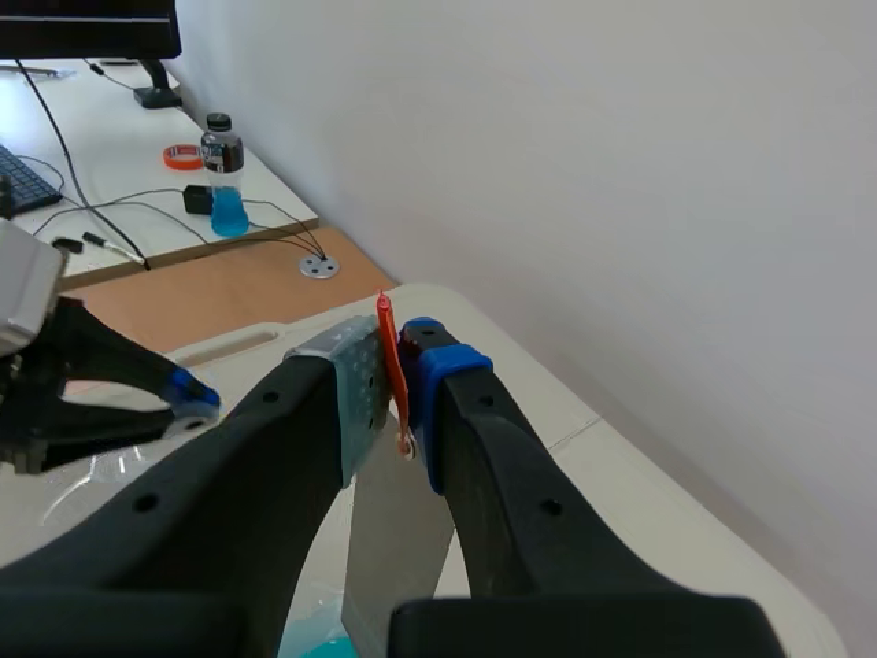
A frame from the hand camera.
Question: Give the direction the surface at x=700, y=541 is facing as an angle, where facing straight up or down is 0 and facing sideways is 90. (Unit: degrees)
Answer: 0

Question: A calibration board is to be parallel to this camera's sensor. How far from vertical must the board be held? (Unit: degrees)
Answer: 41

